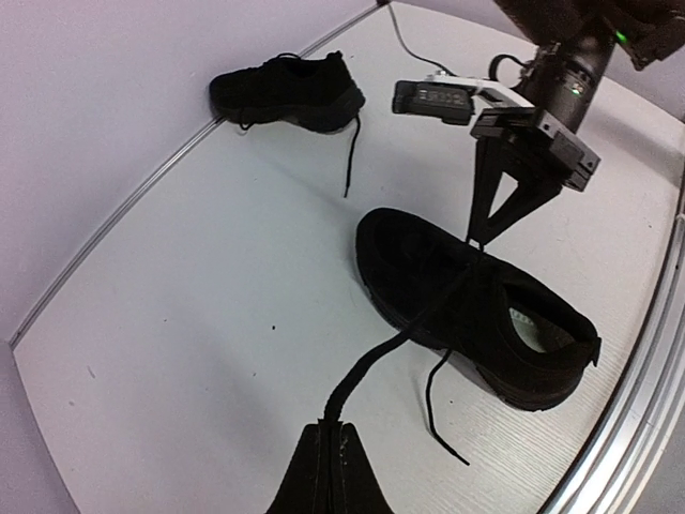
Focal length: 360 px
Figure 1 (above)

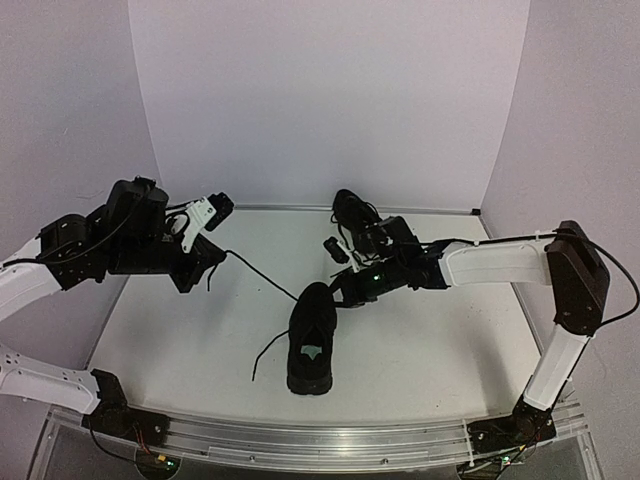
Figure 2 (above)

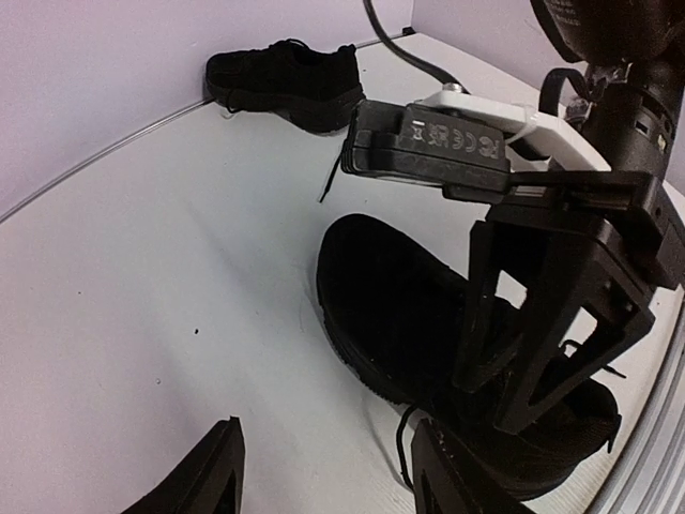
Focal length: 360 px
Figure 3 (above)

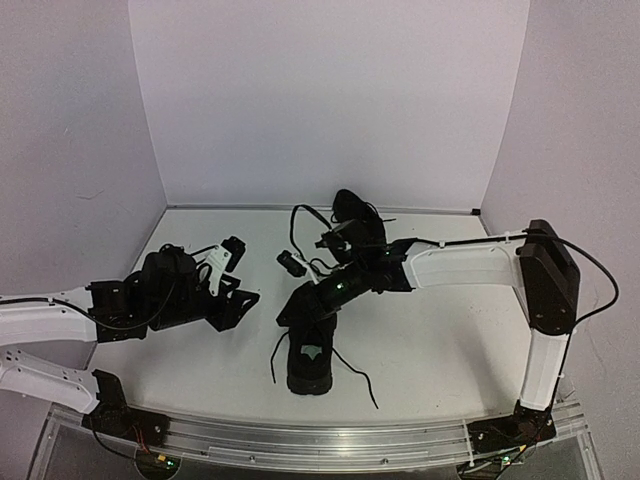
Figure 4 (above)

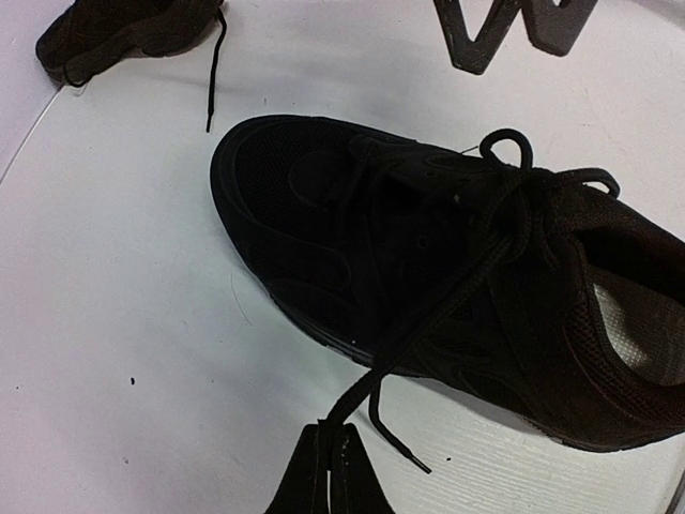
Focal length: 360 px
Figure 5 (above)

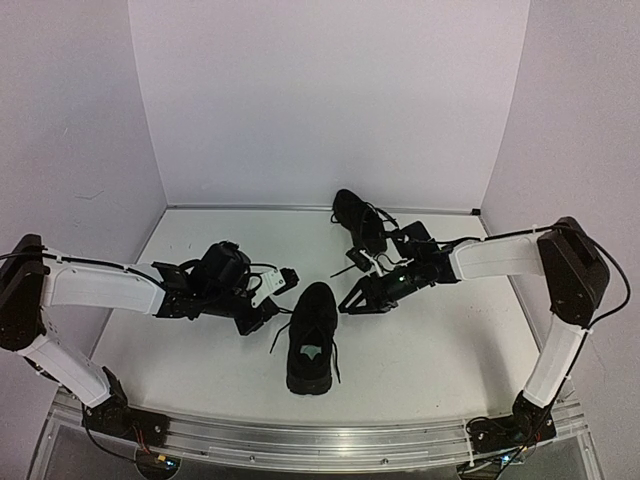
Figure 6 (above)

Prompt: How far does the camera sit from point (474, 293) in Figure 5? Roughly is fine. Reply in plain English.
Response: Relative to the camera, point (474, 293) in Figure 5 sits at a depth of 11 centimetres.

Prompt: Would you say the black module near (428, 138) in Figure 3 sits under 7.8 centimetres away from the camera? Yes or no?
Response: No

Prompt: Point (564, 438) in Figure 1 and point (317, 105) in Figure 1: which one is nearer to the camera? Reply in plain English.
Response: Weighing point (564, 438) in Figure 1 against point (317, 105) in Figure 1 for camera distance, the nearer is point (564, 438) in Figure 1.

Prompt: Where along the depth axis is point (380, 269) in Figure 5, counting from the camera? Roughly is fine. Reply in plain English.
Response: Measured from the camera, point (380, 269) in Figure 5 is 13 centimetres away.

